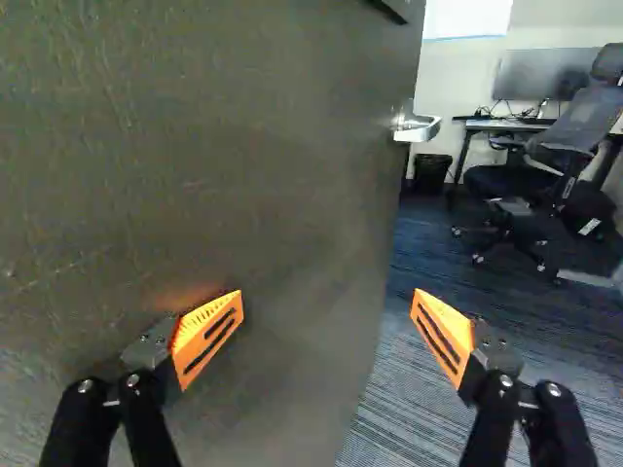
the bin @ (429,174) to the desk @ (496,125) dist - 0.72 m
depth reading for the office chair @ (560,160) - 1.29 m
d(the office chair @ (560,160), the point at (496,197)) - 0.36 m
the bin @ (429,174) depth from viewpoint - 2.52 m
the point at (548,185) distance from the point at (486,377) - 1.77 m
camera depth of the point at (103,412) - 0.09 m
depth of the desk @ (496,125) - 1.90 m
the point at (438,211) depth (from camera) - 2.27 m
